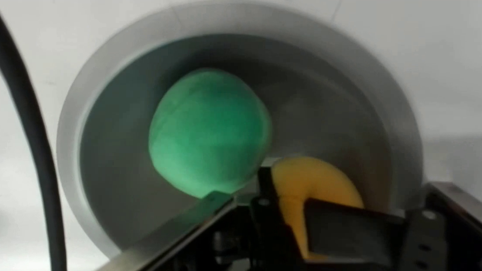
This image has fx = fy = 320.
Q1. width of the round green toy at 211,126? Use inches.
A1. 1.9 inches

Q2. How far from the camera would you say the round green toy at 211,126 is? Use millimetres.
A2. 121 millimetres

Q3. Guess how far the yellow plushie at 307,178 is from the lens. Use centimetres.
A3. 13.0 centimetres

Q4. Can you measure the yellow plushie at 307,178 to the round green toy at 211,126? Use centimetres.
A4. 4.5 centimetres

